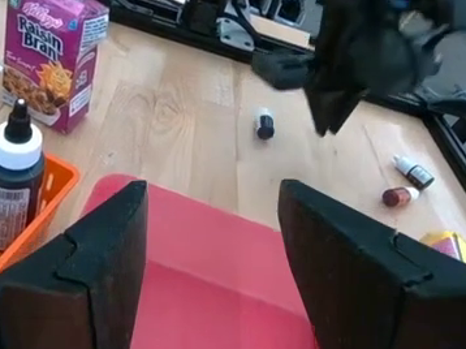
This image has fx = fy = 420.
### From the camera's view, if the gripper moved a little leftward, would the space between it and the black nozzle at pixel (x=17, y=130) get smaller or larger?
smaller

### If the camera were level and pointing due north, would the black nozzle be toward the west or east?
west

